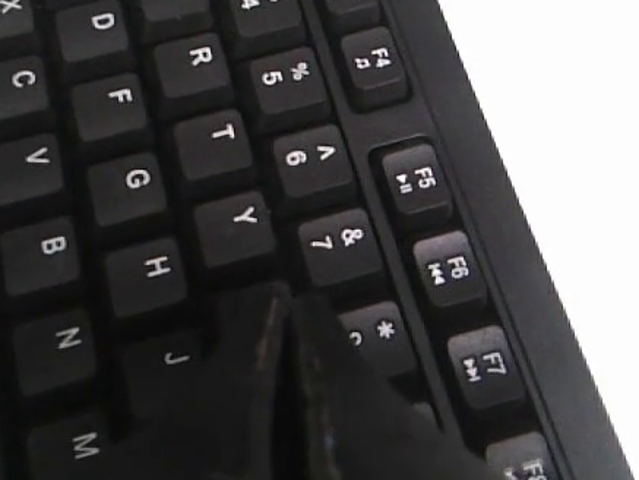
**Question:** Estimate the real-world distance between point (306, 107) and point (496, 85).
**Answer:** Approximately 55 millimetres.

**Question:** Would you say point (306, 107) lies more than 90 millimetres from where the camera is? (yes/no)
**Answer:** yes

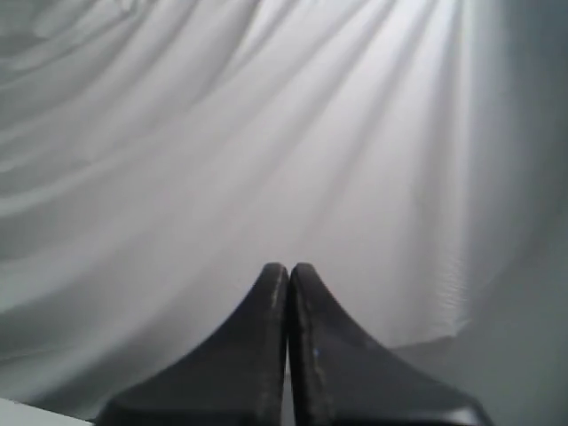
**Question:** Estimate the real-world distance between point (479, 67) and point (325, 141).
**Answer:** Approximately 326 millimetres.

**Question:** Would you say point (80, 329) lies more than 400 millimetres from where the camera is? (yes/no)
**Answer:** yes

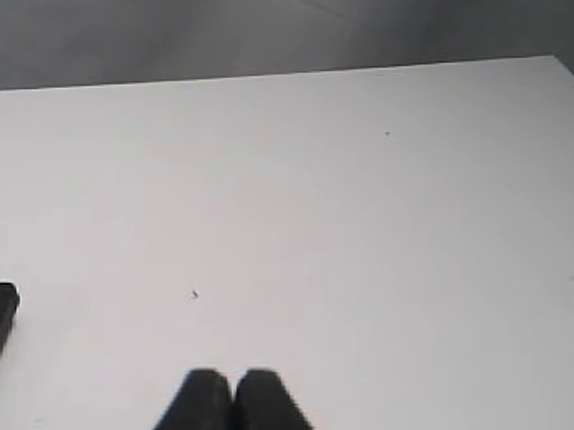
**Question:** Estimate the real-world distance between point (55, 260) and point (14, 60).
**Answer:** Approximately 537 millimetres.

**Question:** Would you say point (55, 260) lies more than 300 millimetres from where the camera is? (yes/no)
**Answer:** yes

